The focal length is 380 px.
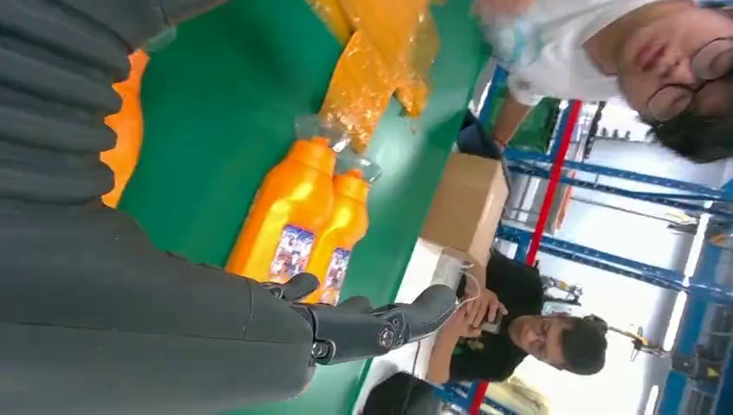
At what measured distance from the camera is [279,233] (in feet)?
1.243

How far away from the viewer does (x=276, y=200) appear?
38.0 centimetres

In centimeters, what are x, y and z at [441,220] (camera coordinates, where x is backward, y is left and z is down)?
(-86.1, -17.1, 2.4)

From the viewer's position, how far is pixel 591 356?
113.6 cm

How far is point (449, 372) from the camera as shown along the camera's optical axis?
4.766ft

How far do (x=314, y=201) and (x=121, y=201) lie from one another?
17.4cm

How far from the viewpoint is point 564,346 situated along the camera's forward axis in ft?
3.883

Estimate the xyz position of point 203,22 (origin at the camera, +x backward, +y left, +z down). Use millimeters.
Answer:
(-307, 135, -156)

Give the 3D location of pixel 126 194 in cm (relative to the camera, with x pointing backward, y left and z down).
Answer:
(-29.9, 19.4, -1.3)

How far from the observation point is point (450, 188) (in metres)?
0.872

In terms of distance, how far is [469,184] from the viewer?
856 mm

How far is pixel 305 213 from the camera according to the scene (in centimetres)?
39.6

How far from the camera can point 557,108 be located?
107.22 inches
